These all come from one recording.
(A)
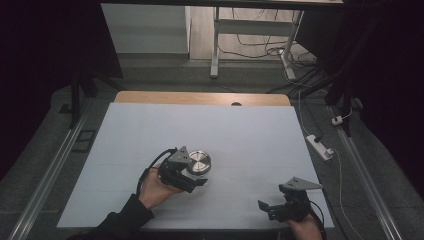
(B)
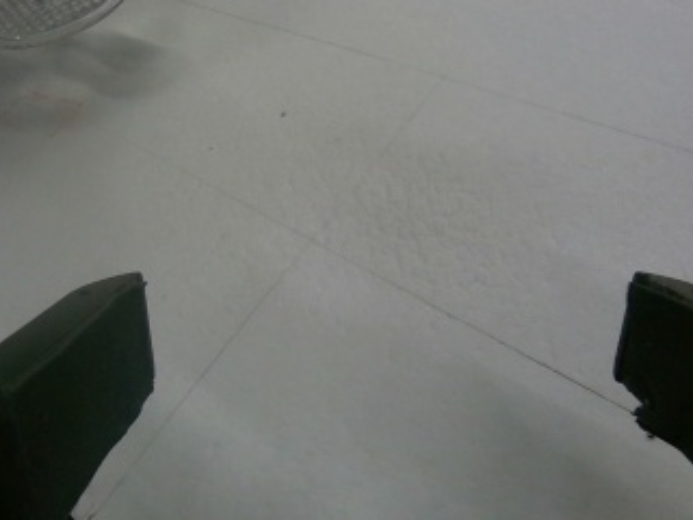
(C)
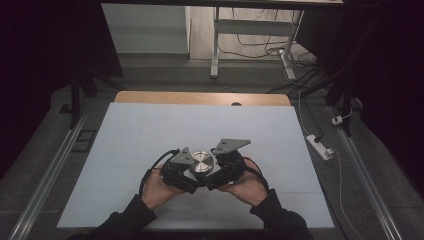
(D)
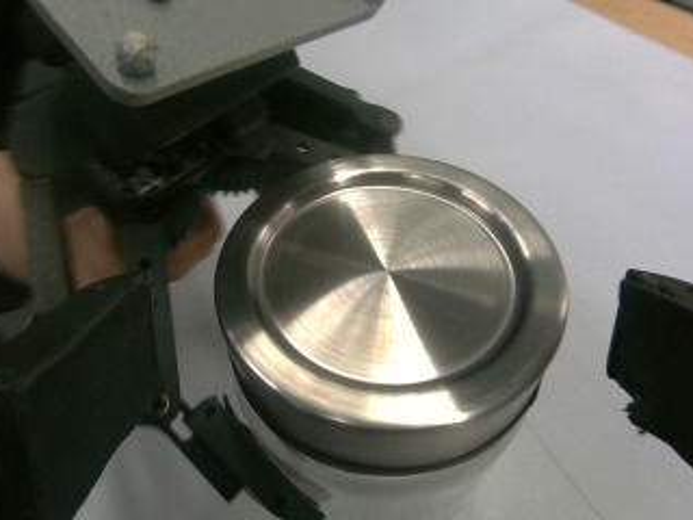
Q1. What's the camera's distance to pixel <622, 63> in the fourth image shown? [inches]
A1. 15.0

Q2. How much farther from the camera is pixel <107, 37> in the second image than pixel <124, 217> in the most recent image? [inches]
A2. 5.2

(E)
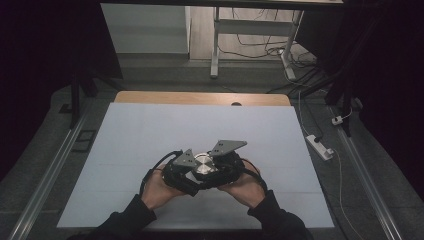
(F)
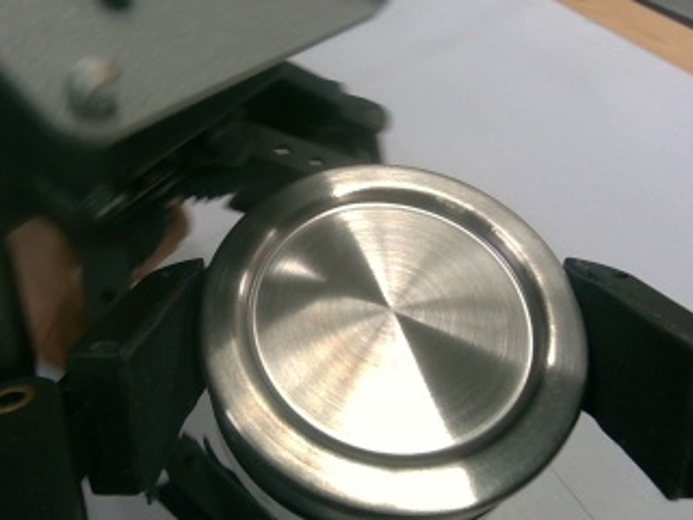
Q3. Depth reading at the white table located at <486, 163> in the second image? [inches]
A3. 6.8

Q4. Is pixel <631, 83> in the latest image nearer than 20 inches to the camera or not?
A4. yes

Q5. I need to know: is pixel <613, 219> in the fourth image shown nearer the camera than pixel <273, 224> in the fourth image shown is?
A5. no

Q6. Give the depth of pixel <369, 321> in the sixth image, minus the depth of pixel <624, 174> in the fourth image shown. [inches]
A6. -8.9

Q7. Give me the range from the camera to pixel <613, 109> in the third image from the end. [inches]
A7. 13.6

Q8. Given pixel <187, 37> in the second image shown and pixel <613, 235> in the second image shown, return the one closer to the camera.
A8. pixel <613, 235> in the second image shown

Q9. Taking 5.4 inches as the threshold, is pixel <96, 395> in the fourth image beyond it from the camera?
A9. no

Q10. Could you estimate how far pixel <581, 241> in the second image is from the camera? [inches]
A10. 6.0

